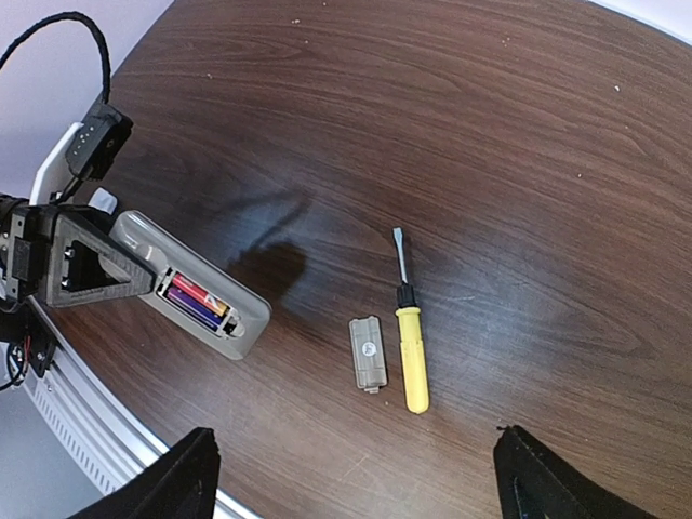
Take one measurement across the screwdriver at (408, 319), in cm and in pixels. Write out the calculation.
Physical size ≈ 14.9 cm
Opposite edges: (399, 227), (418, 413)
Apparent size = √((418 - 399)² + (413 - 227)²) = 187 px
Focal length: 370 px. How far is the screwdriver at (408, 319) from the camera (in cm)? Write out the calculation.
Depth = focal length · physical size / apparent size = 370 · 14.9 / 187 = 29.5 cm
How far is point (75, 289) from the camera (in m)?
0.202
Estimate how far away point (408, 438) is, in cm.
26.4
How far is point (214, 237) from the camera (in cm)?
35.8
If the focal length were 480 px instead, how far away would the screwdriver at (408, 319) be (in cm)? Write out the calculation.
Depth = focal length · physical size / apparent size = 480 · 14.9 / 187 = 38.2 cm
